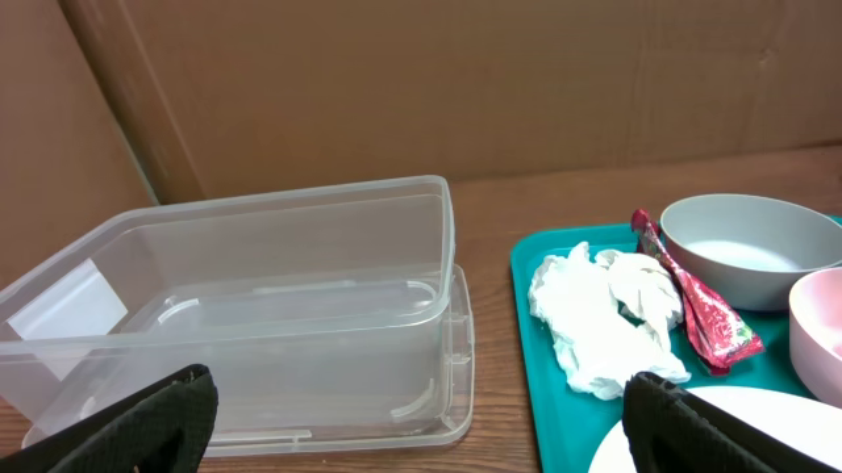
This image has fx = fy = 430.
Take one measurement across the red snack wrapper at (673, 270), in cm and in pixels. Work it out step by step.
Actual size: about 13.0 cm
Edges: (633, 215), (739, 360)
Size in pixels = sqrt((739 - 633)^2 + (360 - 215)^2) = 180 px
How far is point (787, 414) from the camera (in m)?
0.229
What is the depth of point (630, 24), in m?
0.494
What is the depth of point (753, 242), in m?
0.366
